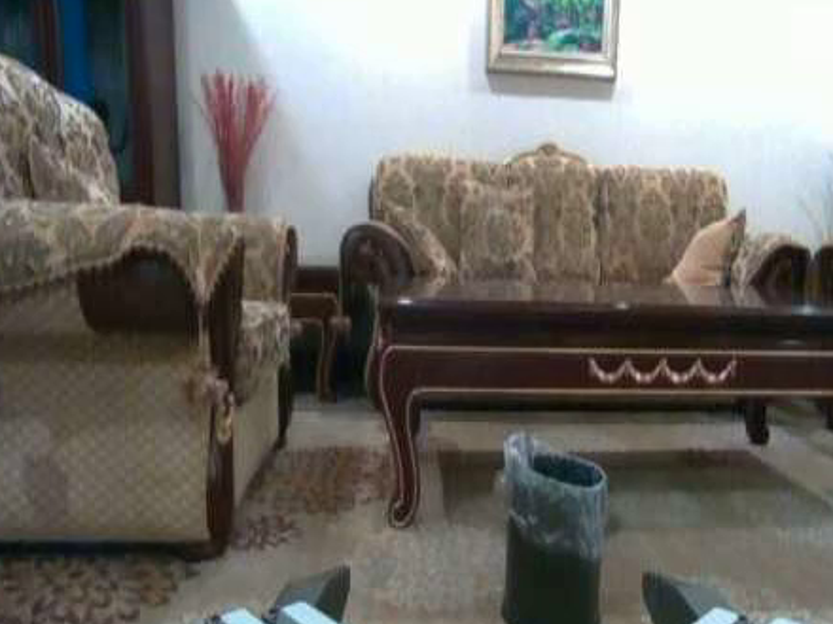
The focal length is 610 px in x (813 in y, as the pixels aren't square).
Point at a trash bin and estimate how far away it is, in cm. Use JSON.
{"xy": [553, 539], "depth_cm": 126.8}
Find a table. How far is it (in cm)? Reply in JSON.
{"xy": [648, 348], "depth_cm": 178.4}
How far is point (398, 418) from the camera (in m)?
1.758
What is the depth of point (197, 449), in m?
1.510
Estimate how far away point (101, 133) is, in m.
2.154
